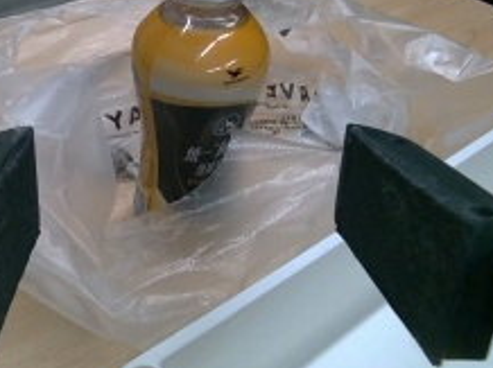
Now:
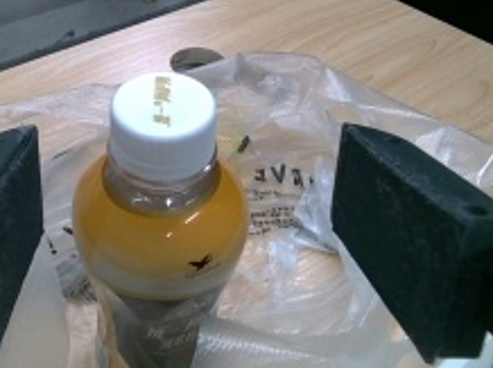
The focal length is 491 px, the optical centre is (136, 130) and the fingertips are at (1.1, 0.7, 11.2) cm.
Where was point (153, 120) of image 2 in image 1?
out of view
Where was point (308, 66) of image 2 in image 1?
out of view
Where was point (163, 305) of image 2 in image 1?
[203, 114]
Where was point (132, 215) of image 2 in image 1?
[183, 34]
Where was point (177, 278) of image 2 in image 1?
[217, 84]
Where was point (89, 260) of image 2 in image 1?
[146, 84]
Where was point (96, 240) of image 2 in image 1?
[153, 59]
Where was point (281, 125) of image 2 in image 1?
[291, 49]
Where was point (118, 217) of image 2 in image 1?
[172, 36]
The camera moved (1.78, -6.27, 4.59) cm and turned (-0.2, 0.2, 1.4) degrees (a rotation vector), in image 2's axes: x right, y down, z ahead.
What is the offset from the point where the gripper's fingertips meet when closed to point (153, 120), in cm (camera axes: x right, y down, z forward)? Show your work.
Same point in image 1: out of view, so can't triangulate
Estimated depth ~ 12.9 cm
Right of the camera = (x - centre x) * depth / focal length = (153 - 136) * 12.9 / 491 = 0.4 cm
Down from the camera = (y - centre y) * depth / focal length = (120 - 130) * 12.9 / 491 = -0.3 cm
From the fingertips = (right, down, depth) - fingertips = (0.4, -0.3, 12.9) - (1.1, 0.7, 11.2) = (-0.7, -1.0, 1.7) cm
Would closing now pinch that exact spot? no
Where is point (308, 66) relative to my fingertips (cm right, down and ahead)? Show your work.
Same point in image 1: out of view, so can't triangulate
Estimated depth ~ 28.3 cm
Right of the camera = (x - centre x) * depth / focal length = (308 - 136) * 28.3 / 491 = 9.9 cm
Down from the camera = (y - centre y) * depth / focal length = (66 - 130) * 28.3 / 491 = -3.7 cm
From the fingertips = (right, down, depth) - fingertips = (9.9, -3.7, 28.3) - (1.1, 0.7, 11.2) = (8.8, -4.4, 17.1) cm
Would closing now pinch that exact spot? no
